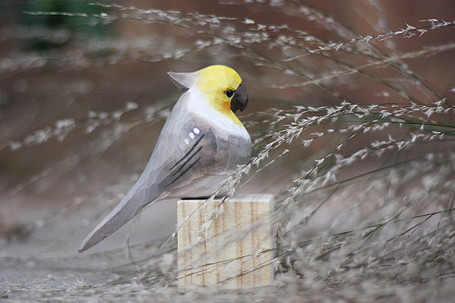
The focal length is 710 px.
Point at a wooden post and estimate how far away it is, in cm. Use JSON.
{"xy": [225, 242], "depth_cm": 29.3}
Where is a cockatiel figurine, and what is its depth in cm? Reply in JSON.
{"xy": [190, 147], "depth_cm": 30.0}
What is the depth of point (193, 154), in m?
0.299
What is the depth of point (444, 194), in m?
0.265
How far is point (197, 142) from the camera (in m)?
0.299
